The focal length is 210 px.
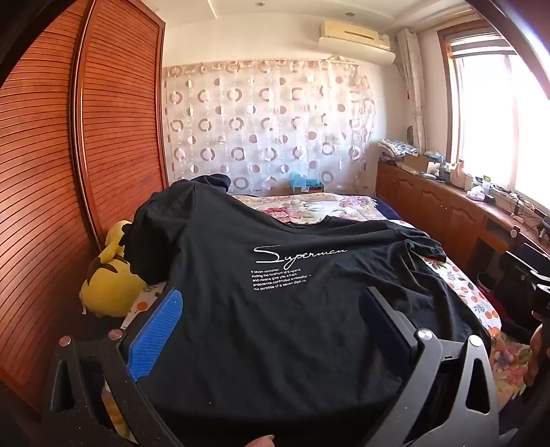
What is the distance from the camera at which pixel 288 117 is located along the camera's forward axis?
1.834 meters

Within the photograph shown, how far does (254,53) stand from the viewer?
59.96 inches

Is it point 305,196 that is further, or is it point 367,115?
point 367,115

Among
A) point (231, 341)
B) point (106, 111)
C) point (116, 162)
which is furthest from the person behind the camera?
point (116, 162)

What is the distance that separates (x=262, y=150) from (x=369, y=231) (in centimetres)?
172.3

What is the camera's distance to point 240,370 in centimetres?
19.8

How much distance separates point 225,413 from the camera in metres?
0.148

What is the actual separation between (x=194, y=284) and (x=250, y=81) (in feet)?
6.661

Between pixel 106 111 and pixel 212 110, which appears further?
pixel 212 110

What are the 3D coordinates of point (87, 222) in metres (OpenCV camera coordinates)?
(-0.651, -0.037, 0.555)

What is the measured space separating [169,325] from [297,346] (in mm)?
179

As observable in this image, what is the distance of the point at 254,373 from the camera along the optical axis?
0.194m

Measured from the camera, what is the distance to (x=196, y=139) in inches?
73.63

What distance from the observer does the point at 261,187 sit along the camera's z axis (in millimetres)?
2131

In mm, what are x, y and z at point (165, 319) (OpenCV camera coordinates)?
(-51, 42, 90)

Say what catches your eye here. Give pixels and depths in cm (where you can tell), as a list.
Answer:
- black T-shirt [275,309]: 28.3 cm
- yellow plush toy [110,275]: 45.7 cm
- slatted wooden wardrobe [51,171]

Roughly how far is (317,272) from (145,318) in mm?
312

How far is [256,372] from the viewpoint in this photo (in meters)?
0.195
